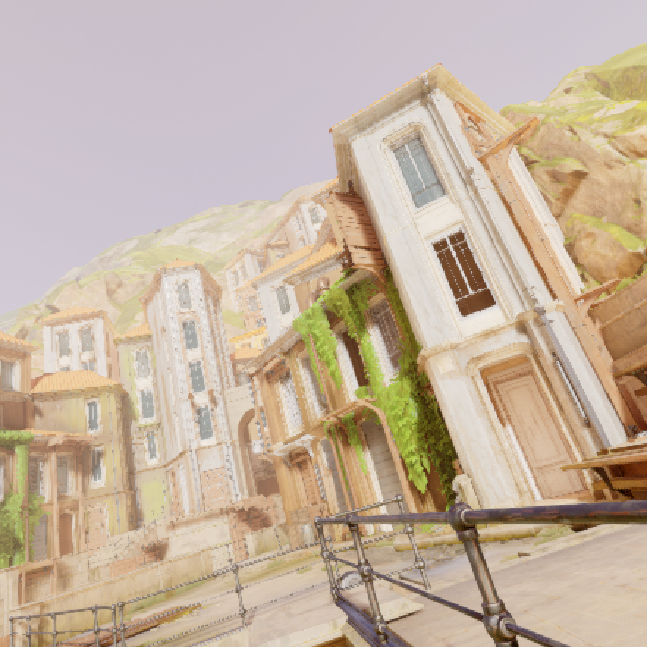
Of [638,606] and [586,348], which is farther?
[586,348]

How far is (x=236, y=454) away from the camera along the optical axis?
38221 millimetres

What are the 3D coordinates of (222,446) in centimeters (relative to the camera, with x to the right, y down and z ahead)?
(-798, 951, 3714)

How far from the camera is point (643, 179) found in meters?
14.4

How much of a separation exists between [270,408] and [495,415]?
1344 centimetres

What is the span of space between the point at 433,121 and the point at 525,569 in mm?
13316

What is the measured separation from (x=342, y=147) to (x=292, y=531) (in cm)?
1599

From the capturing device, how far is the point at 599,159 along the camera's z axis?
1590cm

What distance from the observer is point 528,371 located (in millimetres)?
14707

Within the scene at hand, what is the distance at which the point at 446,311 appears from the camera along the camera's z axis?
13536 millimetres

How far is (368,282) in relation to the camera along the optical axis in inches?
705

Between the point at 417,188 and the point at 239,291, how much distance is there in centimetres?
5336

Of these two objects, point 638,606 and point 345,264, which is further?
point 345,264

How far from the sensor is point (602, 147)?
1596 cm

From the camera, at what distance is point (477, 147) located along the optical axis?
15.0m

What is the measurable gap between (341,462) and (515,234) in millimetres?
11136

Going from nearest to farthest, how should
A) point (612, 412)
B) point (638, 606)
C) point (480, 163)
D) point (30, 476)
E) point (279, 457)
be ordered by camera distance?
point (638, 606)
point (612, 412)
point (480, 163)
point (279, 457)
point (30, 476)

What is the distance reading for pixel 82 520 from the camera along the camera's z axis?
112ft

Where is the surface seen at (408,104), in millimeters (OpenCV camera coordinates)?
(2816, -7311, 15299)

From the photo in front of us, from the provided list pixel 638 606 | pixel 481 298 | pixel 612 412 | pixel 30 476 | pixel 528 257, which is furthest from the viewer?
pixel 30 476

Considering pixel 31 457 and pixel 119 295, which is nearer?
pixel 31 457

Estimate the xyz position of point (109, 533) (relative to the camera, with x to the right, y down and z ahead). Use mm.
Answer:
(-15732, 15228, 34799)

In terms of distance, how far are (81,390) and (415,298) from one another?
3301 cm
